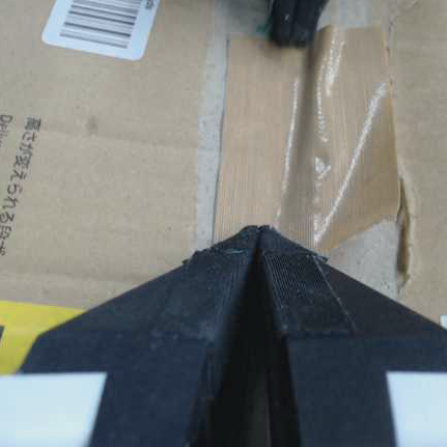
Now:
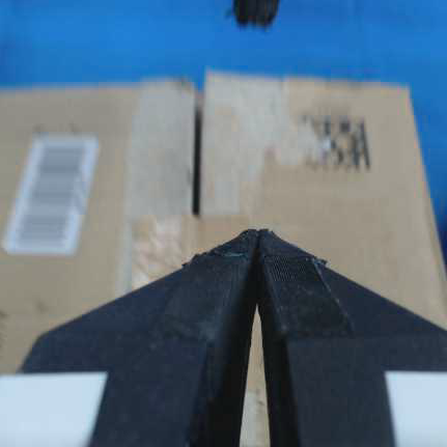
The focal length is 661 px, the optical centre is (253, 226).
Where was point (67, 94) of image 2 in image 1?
out of view
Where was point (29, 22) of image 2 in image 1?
out of view
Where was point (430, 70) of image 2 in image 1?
out of view
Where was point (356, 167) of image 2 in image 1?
out of view
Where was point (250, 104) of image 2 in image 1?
out of view
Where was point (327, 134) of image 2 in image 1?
out of view
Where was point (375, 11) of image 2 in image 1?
out of view
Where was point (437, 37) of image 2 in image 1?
out of view
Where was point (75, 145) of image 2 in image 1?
out of view
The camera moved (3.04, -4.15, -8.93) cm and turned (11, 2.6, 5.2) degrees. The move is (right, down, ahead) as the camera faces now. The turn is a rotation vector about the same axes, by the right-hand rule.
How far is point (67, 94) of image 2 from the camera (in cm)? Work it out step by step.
Match in image 1: out of view, so can't triangulate
Depth ~ 31.9 cm
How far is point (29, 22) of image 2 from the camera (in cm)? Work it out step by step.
Match in image 1: out of view, so can't triangulate
Depth ~ 51.4 cm
